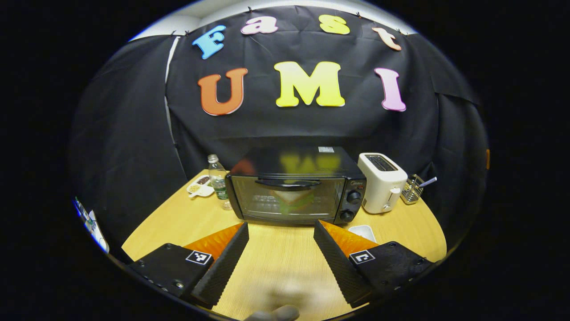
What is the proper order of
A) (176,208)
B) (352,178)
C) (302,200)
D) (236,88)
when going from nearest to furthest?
(352,178)
(302,200)
(176,208)
(236,88)

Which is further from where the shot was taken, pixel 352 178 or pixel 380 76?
pixel 380 76

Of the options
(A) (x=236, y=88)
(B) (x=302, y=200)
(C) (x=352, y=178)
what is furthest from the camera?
(A) (x=236, y=88)

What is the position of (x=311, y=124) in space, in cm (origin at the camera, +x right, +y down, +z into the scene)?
(13.2, -21.3, 64.4)

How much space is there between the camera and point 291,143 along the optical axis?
0.69 m

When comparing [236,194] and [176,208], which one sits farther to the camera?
[176,208]

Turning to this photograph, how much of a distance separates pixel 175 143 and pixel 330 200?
955mm

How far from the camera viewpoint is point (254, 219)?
0.37 m

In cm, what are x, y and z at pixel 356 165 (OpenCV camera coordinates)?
(17.7, 0.4, 31.4)

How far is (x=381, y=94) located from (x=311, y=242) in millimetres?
799

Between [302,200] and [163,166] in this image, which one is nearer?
[302,200]

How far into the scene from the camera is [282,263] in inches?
9.98

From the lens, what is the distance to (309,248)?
0.29 m

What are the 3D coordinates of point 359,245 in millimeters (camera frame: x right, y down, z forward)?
(61, 74, 83)

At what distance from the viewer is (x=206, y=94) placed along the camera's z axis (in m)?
0.63

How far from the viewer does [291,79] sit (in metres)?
0.58

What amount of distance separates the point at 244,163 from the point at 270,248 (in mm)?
263

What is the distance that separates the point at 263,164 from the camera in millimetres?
359

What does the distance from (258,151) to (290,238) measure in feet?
1.05

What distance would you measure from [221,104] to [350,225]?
0.83m

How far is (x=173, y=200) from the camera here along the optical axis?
46.3 cm

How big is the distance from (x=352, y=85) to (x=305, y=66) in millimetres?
259

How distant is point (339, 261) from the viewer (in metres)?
0.07
